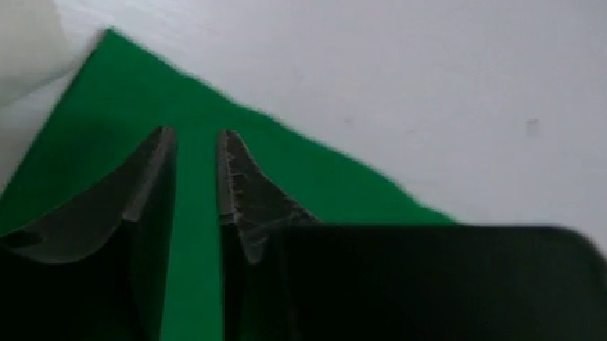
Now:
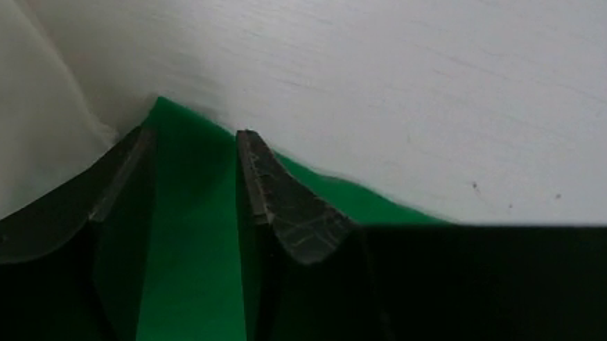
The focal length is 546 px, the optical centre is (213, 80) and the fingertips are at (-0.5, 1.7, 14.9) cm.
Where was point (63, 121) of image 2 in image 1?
[37, 33]
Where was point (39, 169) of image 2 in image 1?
[17, 71]
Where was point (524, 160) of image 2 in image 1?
[382, 101]
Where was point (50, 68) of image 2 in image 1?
out of view
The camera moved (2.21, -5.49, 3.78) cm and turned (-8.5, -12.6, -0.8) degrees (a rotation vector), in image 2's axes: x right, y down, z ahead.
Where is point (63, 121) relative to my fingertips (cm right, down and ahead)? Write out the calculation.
Same point in image 1: (37, 33)
Lens distortion: small
Corrected for the turn = (37, 33) rotated by (8.5, 12.6, 0.8) degrees = (161, -48)
Parallax in y = -48 − 121 = -169 px
Pixels from centre = -48 − 80 = -128 px
Depth = (focal length × move down − pixels from centre × move ahead) ÷ parallax = (546 × (-5.49) − (-128) × 3.78) ÷ (-169) = (-2997.54 − (-483.84)) ÷ (-169) = -2513.7 ÷ (-169) = 14.9 cm
Right of the camera = (x − centre x) × depth ÷ focal length = (63 − 213) × 14.9 ÷ 546 = -4.1 cm
Down from the camera = (y − centre y) × depth ÷ focal length = (121 − 80) × 14.9 ÷ 546 = 1.1 cm
Offset = (right, down, depth) − fingertips = (-4.1, 1.1, 14.9) − (-0.5, 1.7, 14.9) = (-3.6, -0.6, 0.0) cm
Between the fingers? maybe
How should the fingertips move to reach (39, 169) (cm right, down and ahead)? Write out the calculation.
Same point in image 1: (17, 71)
Lens distortion: small
Corrected for the turn = (17, 71) rotated by (8.5, 12.6, 0.8) degrees = (144, -10)
Parallax in y = -10 − 169 = -179 px
Pixels from centre = -10 − 80 = -90 px
Depth = (focal length × move down − pixels from centre × move ahead) ÷ parallax = (546 × (-5.49) − (-90) × 3.78) ÷ (-179) = (-2997.54 − (-340.2)) ÷ (-179) = -2657.34 ÷ (-179) = 14.8 cm
Right of the camera = (x − centre x) × depth ÷ focal length = (39 − 213) × 14.8 ÷ 546 = -4.7 cm
Down from the camera = (y − centre y) × depth ÷ focal length = (169 − 80) × 14.8 ÷ 546 = 2.4 cm
Offset = (right, down, depth) − fingertips = (-4.7, 2.4, 14.8) − (-0.5, 1.7, 14.9) = (-4.2, 0.7, -0.1) cm
Between the fingers? maybe
